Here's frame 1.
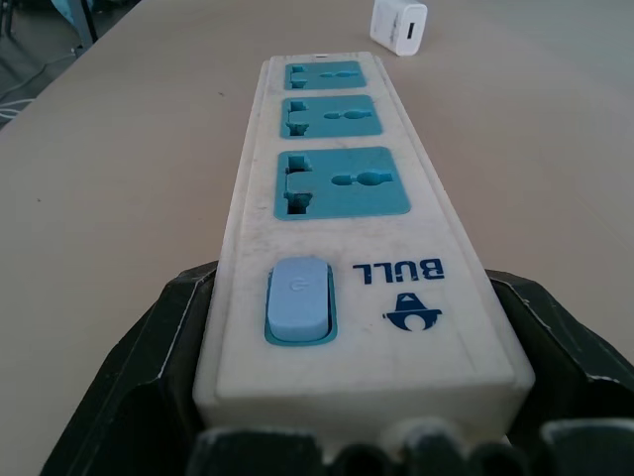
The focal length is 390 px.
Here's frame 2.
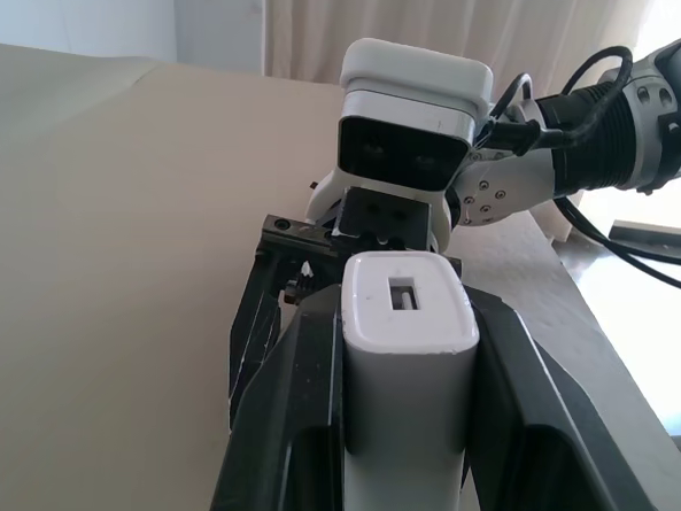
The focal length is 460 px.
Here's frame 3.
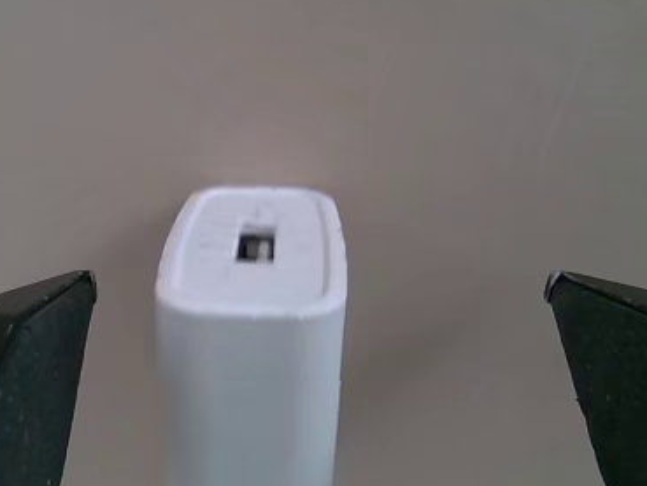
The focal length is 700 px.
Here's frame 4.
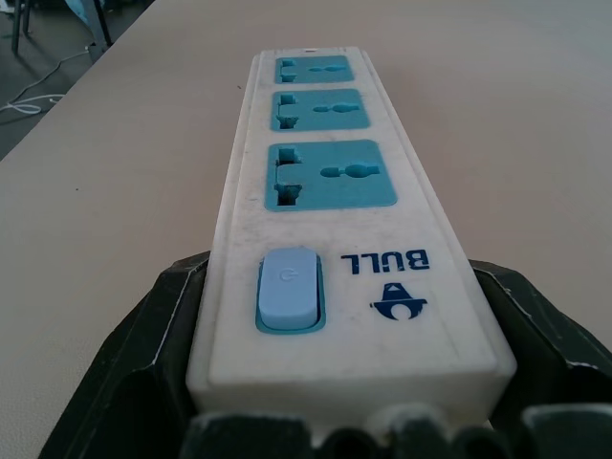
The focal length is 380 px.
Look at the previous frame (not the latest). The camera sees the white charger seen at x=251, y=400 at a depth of 8.9 cm.
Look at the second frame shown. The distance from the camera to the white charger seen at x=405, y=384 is 7.1 cm.
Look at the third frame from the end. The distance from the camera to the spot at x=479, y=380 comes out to 7.1 cm.
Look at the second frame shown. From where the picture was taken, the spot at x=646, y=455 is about 17.9 cm away.
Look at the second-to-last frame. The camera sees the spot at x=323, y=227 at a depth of 10.7 cm.
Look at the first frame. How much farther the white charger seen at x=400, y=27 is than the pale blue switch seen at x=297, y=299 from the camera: 19.4 cm.
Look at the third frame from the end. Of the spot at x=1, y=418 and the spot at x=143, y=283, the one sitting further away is the spot at x=143, y=283.
